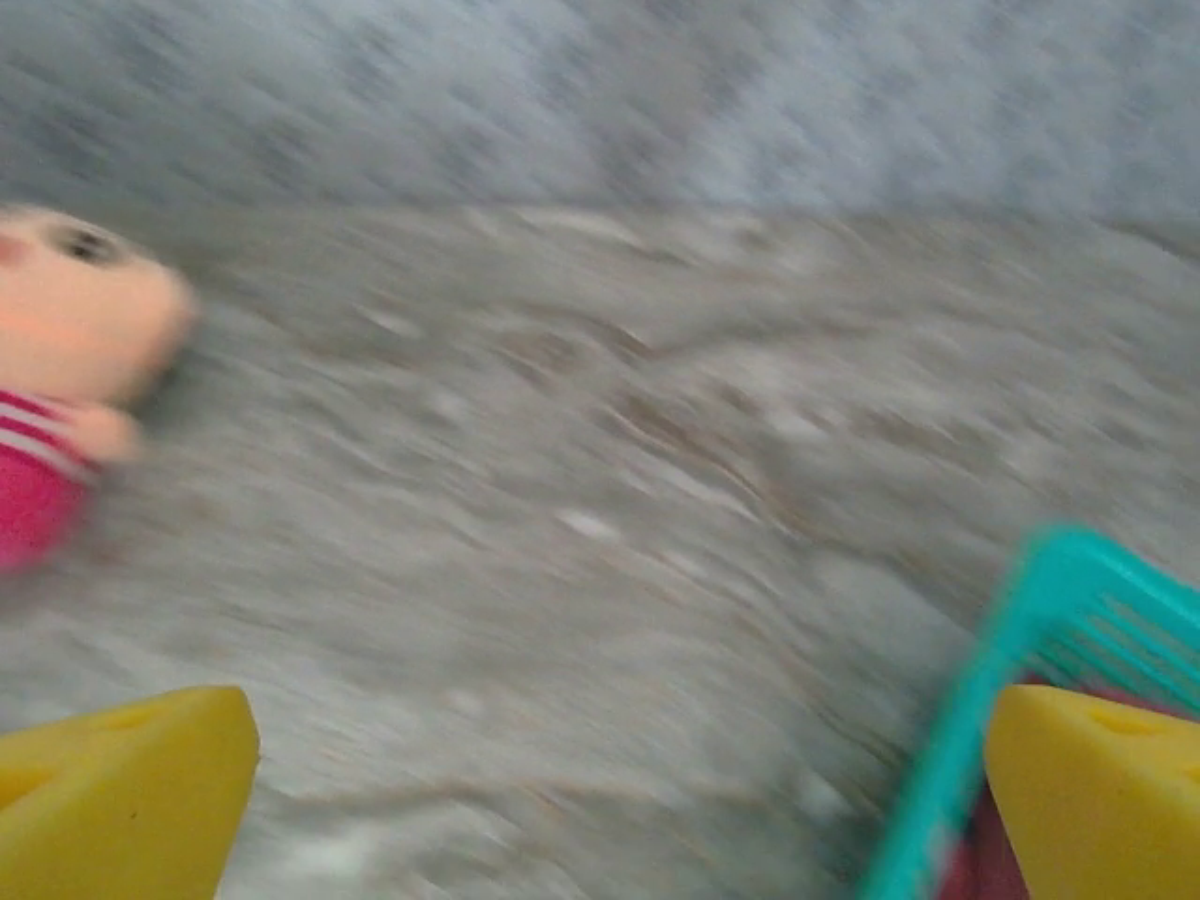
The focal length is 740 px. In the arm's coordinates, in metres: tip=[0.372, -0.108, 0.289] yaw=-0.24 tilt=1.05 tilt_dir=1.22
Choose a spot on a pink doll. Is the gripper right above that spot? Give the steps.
Pink doll: pixel (57, 375)
Spot straight below the gripper: (498, 881)
Gap right in the picture ≈ -0.219 m
Gap up in the picture ≈ 0.187 m
Picture right, in the arm's axes = (cos(yaw), sin(yaw)) = (cos(-0.24), sin(-0.24)) = (0.971, -0.238)
Picture up, in the arm's axes = (-sin(yaw), cos(yaw)) = (0.238, 0.971)
Move = gap right * picture right + gap up * picture up = -0.219 * (0.971, -0.238) + 0.187 * (0.238, 0.971) = (-0.168, 0.234) m
Target = tip + move = (0.372, -0.108) + (-0.168, 0.234) = (0.204, 0.126) m
Distance to move = sqrt((-0.168)^2 + 0.234^2) = 0.288 m
Lined up (within 0.02 m)? 0.288 >= 0.02, so no
